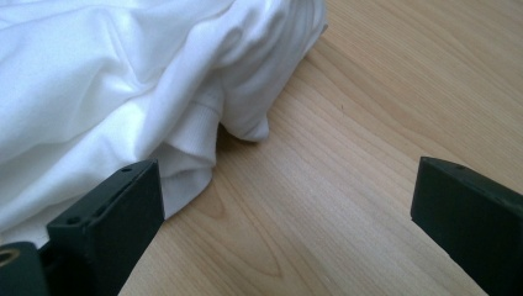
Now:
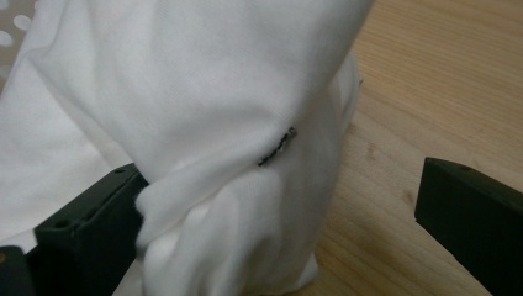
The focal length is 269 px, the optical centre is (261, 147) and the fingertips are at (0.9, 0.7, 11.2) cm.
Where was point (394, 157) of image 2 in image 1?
[344, 91]
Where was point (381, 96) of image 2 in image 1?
[336, 47]
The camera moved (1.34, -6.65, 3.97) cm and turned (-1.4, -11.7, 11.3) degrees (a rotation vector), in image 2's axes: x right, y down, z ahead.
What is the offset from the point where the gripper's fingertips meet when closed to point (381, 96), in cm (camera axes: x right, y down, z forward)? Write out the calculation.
In image 1: (336, 47)
Lens distortion: small
Without the rotation = (336, 47) rotated by (1.4, 11.7, -11.3) degrees = (376, 12)
Disparity in y = 12 - 96 = -84 px
Pixels from centre = 12 - 147 = -135 px
Depth = (focal length · move down - pixels from centre · move ahead) / disparity = (269 · (-6.65) - (-135) · 3.97) / (-84) = (-1788.85 - (-535.95)) / (-84) = -1252.9 / (-84) = 14.9 cm
Right of the camera = (x - centre x) · depth / focal length = (381 - 261) · 14.9 / 269 = 6.6 cm
Down from the camera = (y - centre y) · depth / focal length = (96 - 147) · 14.9 / 269 = -2.8 cm
Offset = (right, down, depth) - fingertips = (6.6, -2.8, 14.9) - (0.9, 0.7, 11.2) = (5.7, -3.5, 3.7) cm
If I closed now, would that point be between the fingertips? no
